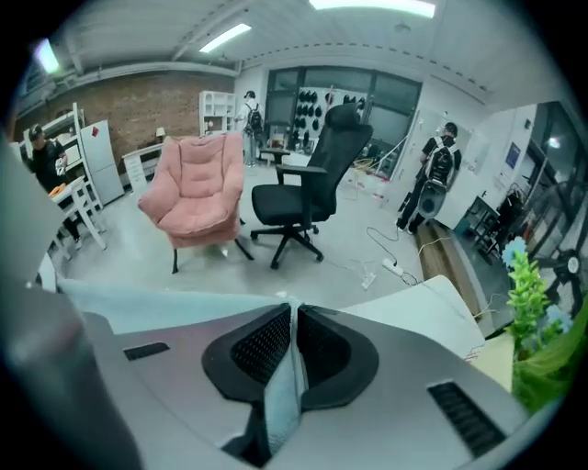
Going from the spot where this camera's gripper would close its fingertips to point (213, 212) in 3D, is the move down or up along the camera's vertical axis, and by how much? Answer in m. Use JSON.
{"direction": "up", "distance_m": 0.205}

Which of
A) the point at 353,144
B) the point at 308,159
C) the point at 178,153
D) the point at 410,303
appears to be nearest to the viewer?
the point at 410,303

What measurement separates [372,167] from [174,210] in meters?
3.182

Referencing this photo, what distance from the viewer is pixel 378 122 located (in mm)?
2007

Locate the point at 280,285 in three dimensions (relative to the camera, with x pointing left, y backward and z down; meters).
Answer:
(0.102, -0.953, 0.336)

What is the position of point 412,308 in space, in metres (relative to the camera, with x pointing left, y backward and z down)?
(-0.149, -0.133, 0.091)

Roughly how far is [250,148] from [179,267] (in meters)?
2.936

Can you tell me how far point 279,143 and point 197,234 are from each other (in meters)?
3.564

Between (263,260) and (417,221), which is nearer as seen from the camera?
(263,260)

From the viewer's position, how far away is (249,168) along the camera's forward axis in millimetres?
2925

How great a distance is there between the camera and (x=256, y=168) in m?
2.971

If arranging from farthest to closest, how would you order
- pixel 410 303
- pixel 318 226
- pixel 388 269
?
pixel 318 226 > pixel 388 269 > pixel 410 303

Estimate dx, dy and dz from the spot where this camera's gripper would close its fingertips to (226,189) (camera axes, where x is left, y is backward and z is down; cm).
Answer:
(40.8, -65.8, -34.6)

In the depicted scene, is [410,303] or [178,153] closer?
[410,303]

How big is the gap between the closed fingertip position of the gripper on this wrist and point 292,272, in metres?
0.963

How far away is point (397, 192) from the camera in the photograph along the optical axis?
6.505ft

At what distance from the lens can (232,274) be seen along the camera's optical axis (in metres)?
0.947

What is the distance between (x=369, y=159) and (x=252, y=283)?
308.0 cm

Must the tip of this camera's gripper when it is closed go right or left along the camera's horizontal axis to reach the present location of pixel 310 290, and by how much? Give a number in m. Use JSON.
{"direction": "right", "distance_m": 0.121}

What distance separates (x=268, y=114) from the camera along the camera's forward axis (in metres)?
2.970

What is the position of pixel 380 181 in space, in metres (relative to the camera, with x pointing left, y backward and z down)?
(-1.496, -2.093, -0.987)

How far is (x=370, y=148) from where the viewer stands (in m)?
2.347

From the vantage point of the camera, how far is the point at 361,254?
1.282 metres

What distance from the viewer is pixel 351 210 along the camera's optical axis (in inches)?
75.80

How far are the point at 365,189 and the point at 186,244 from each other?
2686mm

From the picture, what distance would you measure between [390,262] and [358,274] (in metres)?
0.431

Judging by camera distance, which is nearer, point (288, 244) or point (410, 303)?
point (410, 303)
